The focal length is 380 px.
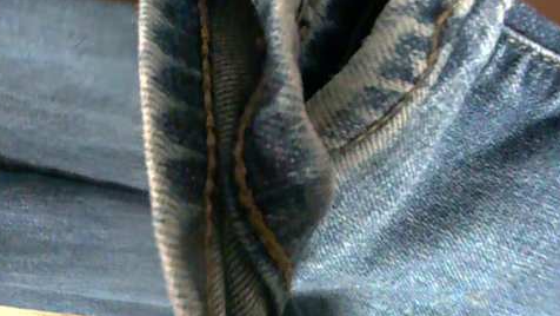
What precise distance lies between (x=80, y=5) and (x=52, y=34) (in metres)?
0.019

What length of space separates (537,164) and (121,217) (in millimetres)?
215

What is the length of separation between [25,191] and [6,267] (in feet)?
0.159

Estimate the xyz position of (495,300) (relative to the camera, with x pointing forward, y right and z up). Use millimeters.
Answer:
(229, 121, -80)

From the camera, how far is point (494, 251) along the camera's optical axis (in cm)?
21.0

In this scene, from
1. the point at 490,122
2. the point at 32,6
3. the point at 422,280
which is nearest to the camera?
the point at 32,6

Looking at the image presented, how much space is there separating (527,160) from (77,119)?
0.741 feet

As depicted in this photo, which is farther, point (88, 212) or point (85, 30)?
point (88, 212)

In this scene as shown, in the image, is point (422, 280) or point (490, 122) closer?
point (490, 122)

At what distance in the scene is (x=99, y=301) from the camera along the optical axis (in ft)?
0.750

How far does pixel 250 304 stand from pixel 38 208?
0.173 meters

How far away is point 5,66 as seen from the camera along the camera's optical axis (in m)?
0.169

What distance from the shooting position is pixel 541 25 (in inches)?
6.94

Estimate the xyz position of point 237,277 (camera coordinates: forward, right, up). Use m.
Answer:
(0.084, -0.010, -0.026)

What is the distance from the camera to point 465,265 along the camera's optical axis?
211mm

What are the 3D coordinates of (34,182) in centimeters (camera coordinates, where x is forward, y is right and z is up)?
(19.8, -13.6, -1.3)

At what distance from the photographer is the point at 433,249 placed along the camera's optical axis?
8.06 inches

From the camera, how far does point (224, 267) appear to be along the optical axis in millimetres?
85

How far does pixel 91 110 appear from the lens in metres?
0.183

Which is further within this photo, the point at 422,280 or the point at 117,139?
the point at 422,280

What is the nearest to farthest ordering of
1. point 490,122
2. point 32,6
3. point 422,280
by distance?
1. point 32,6
2. point 490,122
3. point 422,280

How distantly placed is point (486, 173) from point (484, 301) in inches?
3.13

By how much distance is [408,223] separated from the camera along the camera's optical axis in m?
0.203
